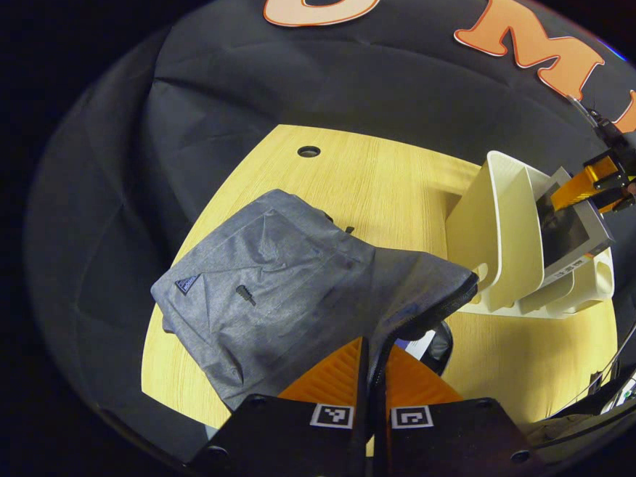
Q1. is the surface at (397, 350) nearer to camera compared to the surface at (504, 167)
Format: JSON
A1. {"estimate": true}

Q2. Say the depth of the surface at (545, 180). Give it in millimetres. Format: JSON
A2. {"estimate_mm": 125}

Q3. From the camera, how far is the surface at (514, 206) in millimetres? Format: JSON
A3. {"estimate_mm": 138}

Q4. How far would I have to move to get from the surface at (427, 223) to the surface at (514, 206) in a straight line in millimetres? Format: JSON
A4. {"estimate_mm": 84}

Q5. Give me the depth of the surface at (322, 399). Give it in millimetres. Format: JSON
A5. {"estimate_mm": 68}

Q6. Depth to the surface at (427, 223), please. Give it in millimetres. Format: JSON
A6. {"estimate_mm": 199}

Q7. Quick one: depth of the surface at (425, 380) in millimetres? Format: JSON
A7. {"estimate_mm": 73}

